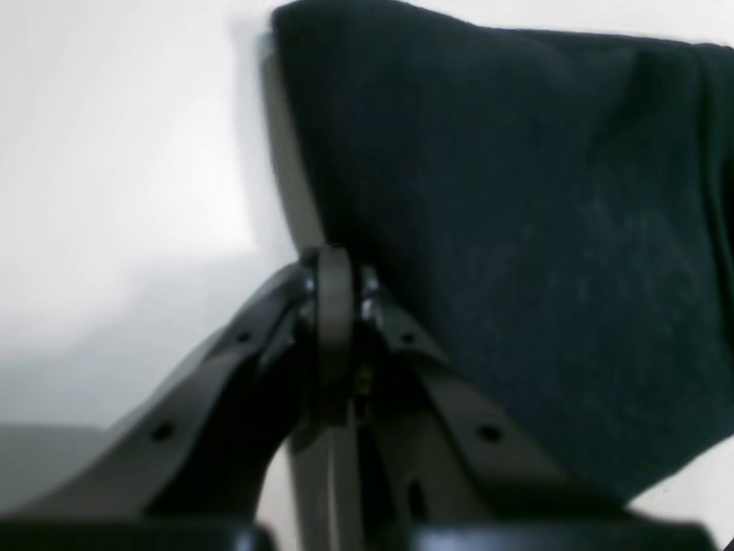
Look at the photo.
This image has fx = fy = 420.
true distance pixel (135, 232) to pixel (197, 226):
0.016m
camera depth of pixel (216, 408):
0.065m
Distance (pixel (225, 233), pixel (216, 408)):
0.061m
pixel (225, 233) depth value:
0.114m
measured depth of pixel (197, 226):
0.111m
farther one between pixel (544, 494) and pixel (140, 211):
pixel (140, 211)
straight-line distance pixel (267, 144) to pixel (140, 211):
0.040m
